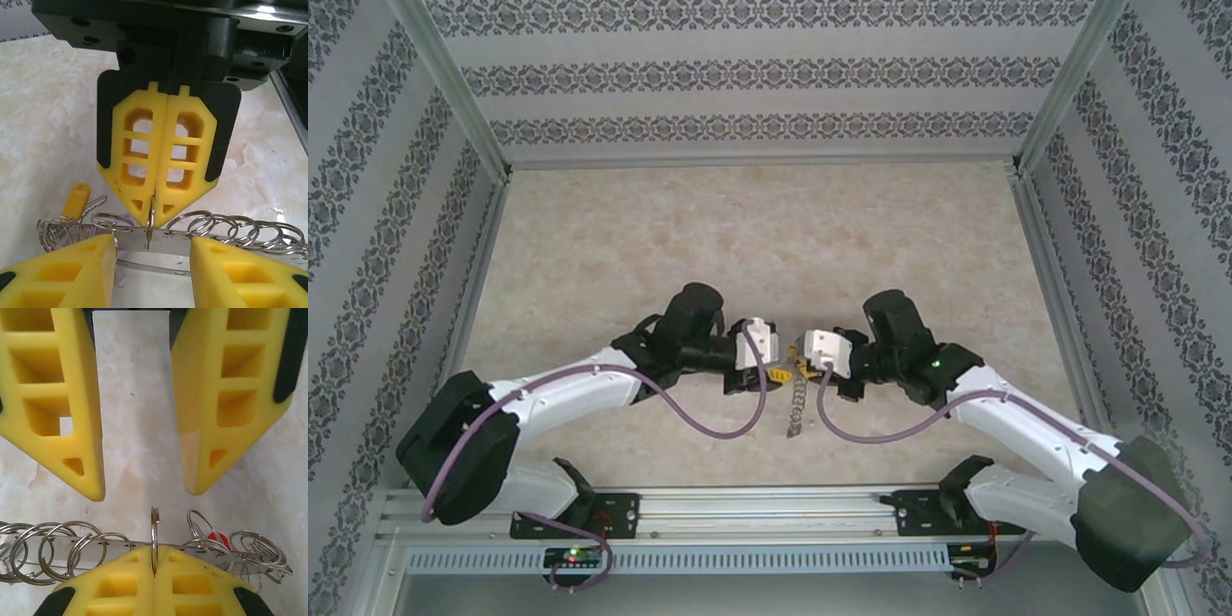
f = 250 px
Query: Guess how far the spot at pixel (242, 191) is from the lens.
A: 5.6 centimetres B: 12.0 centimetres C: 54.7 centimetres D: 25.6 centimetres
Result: D
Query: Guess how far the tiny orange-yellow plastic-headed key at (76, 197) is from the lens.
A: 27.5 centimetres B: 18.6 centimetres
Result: A
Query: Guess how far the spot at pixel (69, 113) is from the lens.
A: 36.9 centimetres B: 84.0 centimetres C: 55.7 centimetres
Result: A
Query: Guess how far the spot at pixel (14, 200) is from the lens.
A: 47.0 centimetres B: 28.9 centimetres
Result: B
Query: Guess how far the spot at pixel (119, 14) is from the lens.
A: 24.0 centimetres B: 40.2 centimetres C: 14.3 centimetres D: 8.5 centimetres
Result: D
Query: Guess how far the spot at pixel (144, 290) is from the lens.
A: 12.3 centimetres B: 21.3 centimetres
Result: B
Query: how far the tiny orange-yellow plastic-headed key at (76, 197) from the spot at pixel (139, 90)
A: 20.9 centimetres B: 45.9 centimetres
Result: A
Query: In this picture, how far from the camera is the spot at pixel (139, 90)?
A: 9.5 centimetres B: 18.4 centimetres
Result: A
